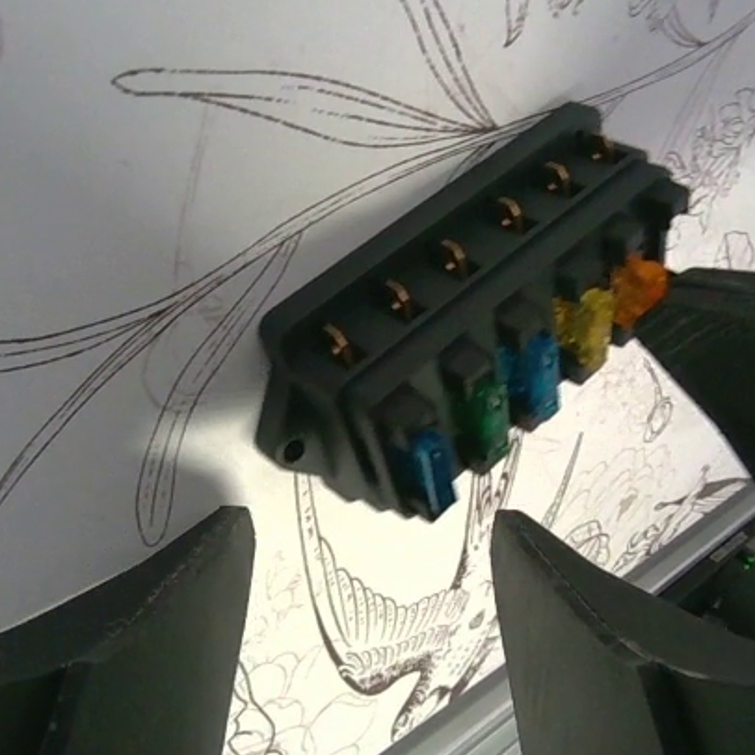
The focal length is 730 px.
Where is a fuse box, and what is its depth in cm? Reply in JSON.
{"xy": [439, 339], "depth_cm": 13.1}
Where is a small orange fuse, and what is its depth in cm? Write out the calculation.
Location: (642, 281)
Edges: (615, 308), (658, 265)
Size in pixels = sqrt((658 - 615)^2 + (308 - 265)^2) = 61 px
Physical size ≈ 1.2 cm
Depth = focal length * physical size / size in pixels = 730 * 1.2 / 61 = 14.4 cm
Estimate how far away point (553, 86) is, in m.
0.16
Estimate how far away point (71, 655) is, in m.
0.07
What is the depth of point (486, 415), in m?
0.14
